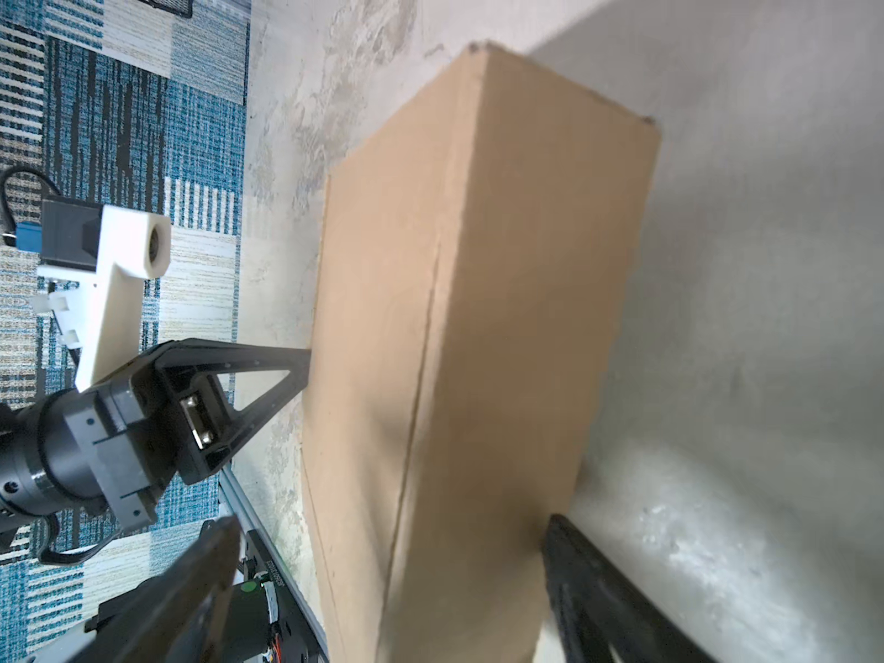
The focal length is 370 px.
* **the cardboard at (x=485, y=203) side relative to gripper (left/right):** Right.
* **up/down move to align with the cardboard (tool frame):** Up by 7.5 cm.
